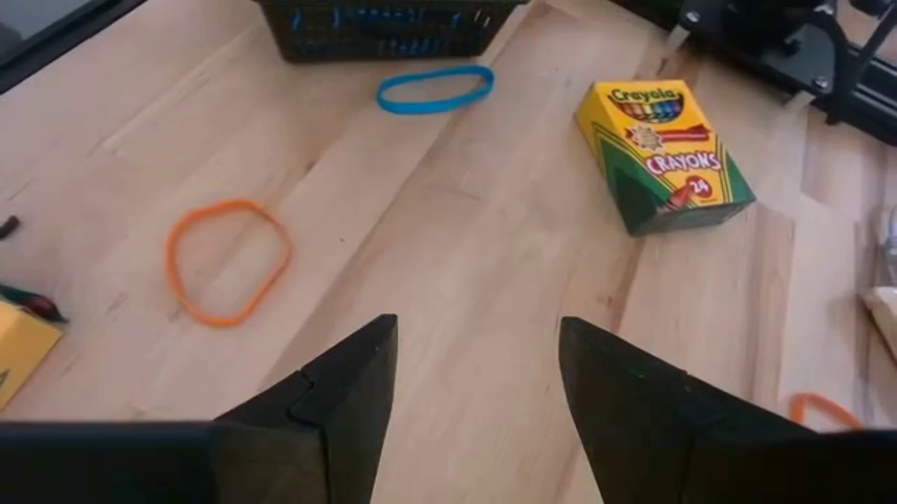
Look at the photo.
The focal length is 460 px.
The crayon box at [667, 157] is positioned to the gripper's right.
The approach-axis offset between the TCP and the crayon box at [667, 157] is 173 millimeters.
